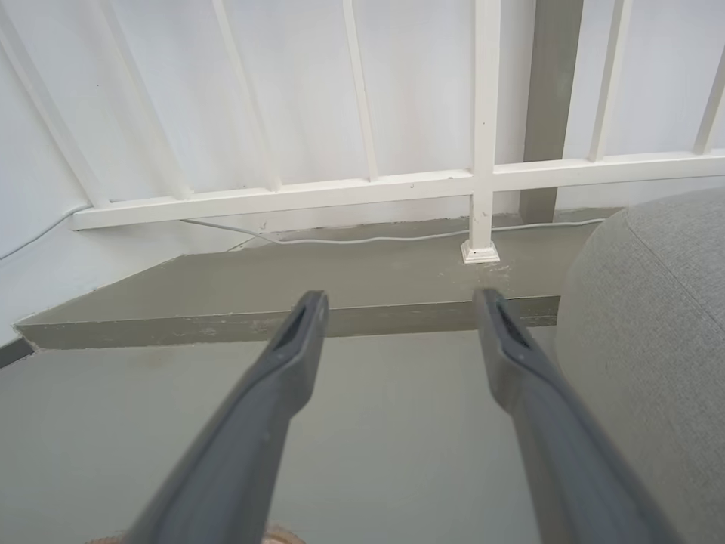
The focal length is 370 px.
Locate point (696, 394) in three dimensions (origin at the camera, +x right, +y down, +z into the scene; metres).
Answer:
(0.229, 0.084, 0.233)

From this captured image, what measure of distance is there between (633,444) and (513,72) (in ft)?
2.53

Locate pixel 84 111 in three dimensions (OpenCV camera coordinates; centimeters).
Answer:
(-55.3, -32.0, 75.2)

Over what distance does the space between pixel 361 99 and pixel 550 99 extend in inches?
16.51

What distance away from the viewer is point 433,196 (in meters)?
0.69

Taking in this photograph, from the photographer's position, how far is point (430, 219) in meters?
0.96

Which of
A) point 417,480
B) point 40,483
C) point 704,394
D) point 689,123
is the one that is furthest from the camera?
point 689,123

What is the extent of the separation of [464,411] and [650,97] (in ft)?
2.40

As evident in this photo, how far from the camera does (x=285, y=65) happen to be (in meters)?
0.82

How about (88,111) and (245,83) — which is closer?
(245,83)

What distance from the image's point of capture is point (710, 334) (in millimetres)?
238

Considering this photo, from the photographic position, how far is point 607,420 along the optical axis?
0.34 m

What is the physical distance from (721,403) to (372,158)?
0.58 metres

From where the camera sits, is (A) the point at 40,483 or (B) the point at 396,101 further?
(B) the point at 396,101

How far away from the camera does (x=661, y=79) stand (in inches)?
26.82

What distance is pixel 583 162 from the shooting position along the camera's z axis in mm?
644

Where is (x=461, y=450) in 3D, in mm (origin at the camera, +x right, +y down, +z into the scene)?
(138, 250, 508)

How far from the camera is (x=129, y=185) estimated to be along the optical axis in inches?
33.50

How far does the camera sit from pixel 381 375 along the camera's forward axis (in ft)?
2.11

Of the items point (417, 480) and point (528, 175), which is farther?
point (528, 175)

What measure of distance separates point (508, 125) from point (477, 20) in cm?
36.2

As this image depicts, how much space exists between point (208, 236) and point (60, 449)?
538 mm

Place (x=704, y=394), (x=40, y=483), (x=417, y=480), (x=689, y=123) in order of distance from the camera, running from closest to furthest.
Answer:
(x=704, y=394)
(x=417, y=480)
(x=40, y=483)
(x=689, y=123)
